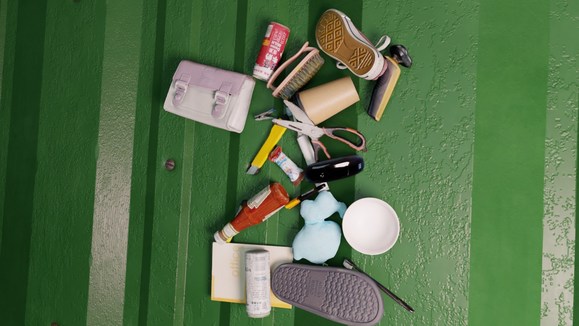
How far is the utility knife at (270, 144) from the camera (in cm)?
101.0
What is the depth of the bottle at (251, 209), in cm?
99.0
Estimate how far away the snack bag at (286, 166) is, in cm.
98.5
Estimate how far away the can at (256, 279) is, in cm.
96.2
